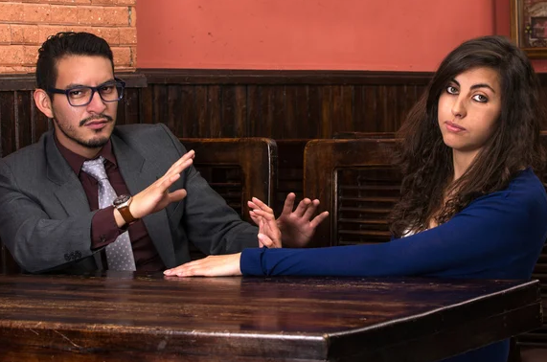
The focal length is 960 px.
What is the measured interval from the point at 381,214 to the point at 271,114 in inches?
91.6

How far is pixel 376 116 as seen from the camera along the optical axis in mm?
5256

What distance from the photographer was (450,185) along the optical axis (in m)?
2.27

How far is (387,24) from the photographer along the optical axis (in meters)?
5.21

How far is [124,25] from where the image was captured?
12.9 ft

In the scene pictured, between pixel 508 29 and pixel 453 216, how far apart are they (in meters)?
3.59

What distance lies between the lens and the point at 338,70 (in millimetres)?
5120

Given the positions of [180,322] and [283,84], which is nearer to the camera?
[180,322]

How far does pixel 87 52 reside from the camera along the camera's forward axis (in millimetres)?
2926

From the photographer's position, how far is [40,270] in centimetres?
263

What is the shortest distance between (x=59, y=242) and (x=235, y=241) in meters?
0.55

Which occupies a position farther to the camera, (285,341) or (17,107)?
(17,107)

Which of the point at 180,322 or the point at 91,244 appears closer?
the point at 180,322

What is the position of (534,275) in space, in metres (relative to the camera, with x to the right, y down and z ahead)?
(0.69, 0.25, 2.56)

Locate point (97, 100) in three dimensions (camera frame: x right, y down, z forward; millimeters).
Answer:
(-525, -241, 2873)

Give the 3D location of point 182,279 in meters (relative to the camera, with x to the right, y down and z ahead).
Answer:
(-0.20, 0.21, 2.09)

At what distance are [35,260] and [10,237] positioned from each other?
177mm

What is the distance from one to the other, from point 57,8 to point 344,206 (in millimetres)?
1624

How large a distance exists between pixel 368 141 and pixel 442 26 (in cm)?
282

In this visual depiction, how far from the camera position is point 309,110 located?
5.10 metres

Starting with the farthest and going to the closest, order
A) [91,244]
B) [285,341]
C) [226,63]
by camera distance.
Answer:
[226,63] > [91,244] > [285,341]

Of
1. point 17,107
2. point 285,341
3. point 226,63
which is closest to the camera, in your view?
point 285,341

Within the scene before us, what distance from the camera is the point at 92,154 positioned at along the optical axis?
294 cm
